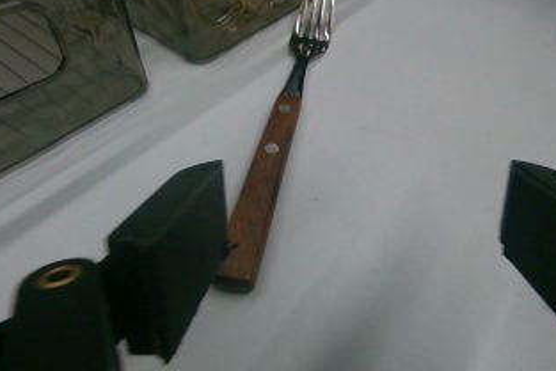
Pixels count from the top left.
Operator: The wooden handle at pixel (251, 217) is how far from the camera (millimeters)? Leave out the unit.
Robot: 150
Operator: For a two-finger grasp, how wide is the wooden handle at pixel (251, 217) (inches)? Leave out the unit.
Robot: 0.6
